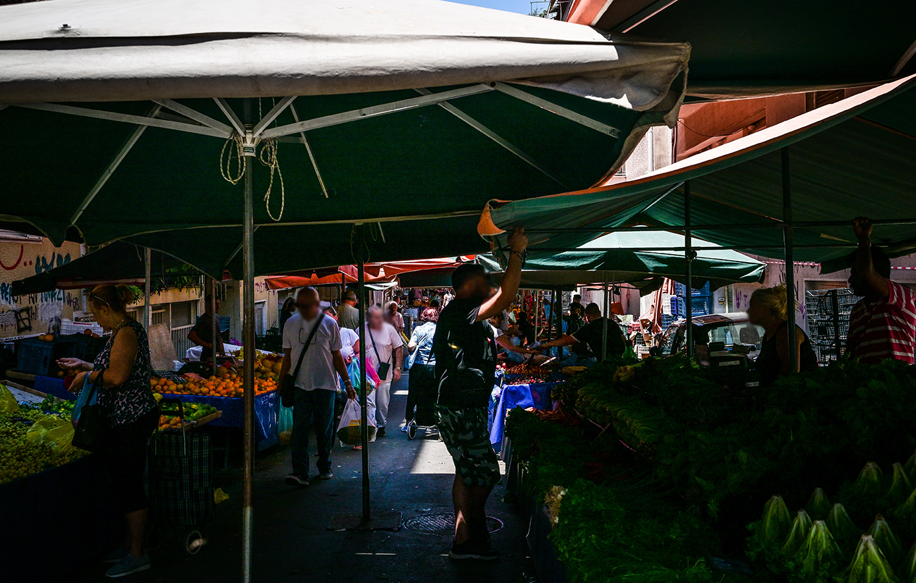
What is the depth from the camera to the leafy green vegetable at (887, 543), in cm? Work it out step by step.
Edge pixels: (874, 521), (899, 561)
Real size across the line of sight ≈ 16.4 cm
Apparent size = √((899 − 874)² + (561 − 521)²) = 47 px
Focal length ≈ 610 px
Distance = focal length × real size / apparent size = 610 × 16.4 / 47 = 212.9 cm
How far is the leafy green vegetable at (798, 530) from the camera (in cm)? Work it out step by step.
Edge pixels: (805, 510), (786, 555)
Real size across the line of sight ≈ 17.9 cm
Apparent size = √((805 − 786)² + (555 − 510)²) = 49 px
Distance = focal length × real size / apparent size = 610 × 17.9 / 49 = 222.8 cm
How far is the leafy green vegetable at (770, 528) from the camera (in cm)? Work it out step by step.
Edge pixels: (778, 494), (754, 559)
Real size across the line of sight ≈ 26.4 cm
Apparent size = √((778 − 754)² + (559 − 494)²) = 69 px
Distance = focal length × real size / apparent size = 610 × 26.4 / 69 = 233.4 cm
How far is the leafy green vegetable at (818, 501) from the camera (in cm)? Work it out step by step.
Edge pixels: (824, 493), (811, 518)
Real size across the line of sight ≈ 11.1 cm
Apparent size = √((824 − 811)² + (518 − 493)²) = 28 px
Distance = focal length × real size / apparent size = 610 × 11.1 / 28 = 241.8 cm
